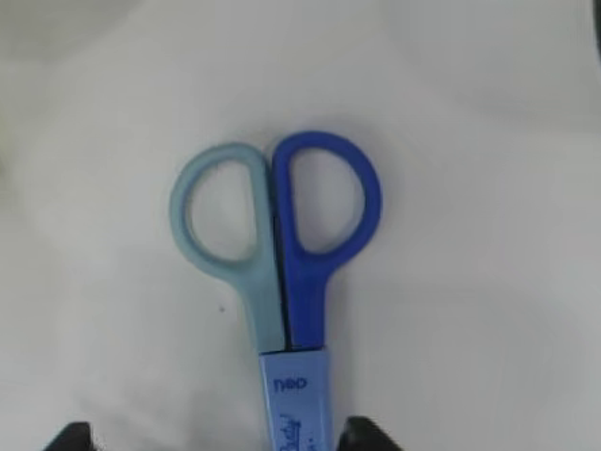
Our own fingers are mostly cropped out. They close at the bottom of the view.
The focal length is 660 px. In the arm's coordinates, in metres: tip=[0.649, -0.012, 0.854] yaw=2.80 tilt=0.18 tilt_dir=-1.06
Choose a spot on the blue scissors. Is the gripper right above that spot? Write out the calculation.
Blue scissors: pixel (284, 306)
Going straight down, the gripper lands at: (239, 324)
Offset right in the picture: about 0.013 m
Offset up in the picture: about 0.007 m
Picture right, in the arm's axes = (cos(yaw), sin(yaw)) = (cos(2.80), sin(2.80)) = (-0.942, 0.335)
Picture up, in the arm's axes = (-sin(yaw), cos(yaw)) = (-0.335, -0.942)
Move = offset right * picture right + offset up * picture up = 0.013 * (-0.942, 0.335) + 0.007 * (-0.335, -0.942) = (-0.015, -0.002) m
Goal = tip + move = (0.649, -0.012) + (-0.015, -0.002) = (0.634, -0.014) m
Length of the move = sqrt((-0.015)^2 + (-0.002)^2) = 0.015 m
Lined up (within 0.02 m)? 0.015 < 0.02, so yes
